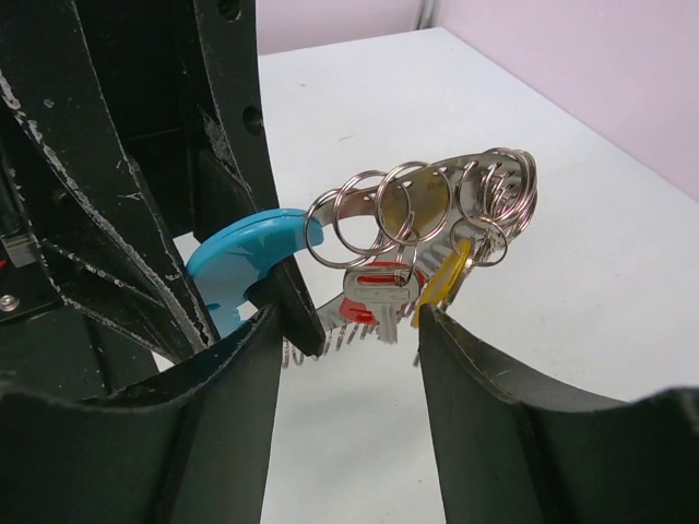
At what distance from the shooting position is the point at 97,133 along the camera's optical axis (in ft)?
0.364

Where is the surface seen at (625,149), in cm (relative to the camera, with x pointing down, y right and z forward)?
(-17.9, 41.9, 65.4)

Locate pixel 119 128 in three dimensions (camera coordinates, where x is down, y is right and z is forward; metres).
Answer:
(-0.045, -0.077, 0.138)

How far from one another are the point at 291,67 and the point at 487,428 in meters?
0.711

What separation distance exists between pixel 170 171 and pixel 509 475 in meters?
0.147

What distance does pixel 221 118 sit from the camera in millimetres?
135

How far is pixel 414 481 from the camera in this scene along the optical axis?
0.317m

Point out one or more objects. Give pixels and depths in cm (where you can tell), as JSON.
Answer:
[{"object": "red-headed key", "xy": [356, 312], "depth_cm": 15.3}, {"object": "keyring", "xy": [481, 180]}]

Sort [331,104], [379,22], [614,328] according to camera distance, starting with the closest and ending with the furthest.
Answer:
[614,328], [331,104], [379,22]

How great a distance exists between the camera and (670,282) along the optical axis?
483 mm

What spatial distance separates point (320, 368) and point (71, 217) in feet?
0.847

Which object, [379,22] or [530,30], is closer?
[530,30]

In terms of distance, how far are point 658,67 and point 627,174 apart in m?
0.145

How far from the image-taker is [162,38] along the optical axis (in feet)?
0.432

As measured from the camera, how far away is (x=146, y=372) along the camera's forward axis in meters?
0.344

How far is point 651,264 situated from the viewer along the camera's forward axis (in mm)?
498

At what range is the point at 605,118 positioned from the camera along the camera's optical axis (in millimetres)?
663
